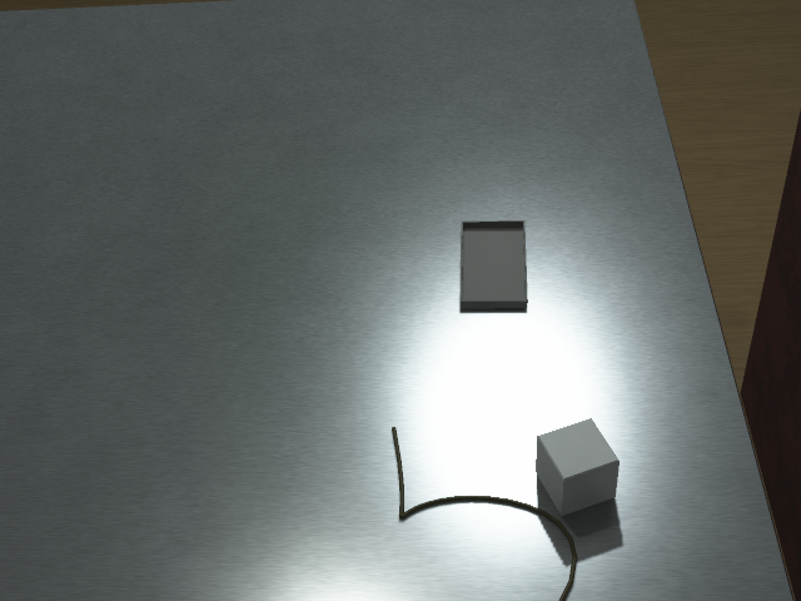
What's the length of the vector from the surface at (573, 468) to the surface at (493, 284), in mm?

about 297 mm

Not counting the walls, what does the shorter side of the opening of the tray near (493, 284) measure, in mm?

about 67 mm

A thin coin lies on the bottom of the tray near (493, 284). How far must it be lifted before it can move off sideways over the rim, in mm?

about 9 mm

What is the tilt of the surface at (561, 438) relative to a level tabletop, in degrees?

about 0 deg

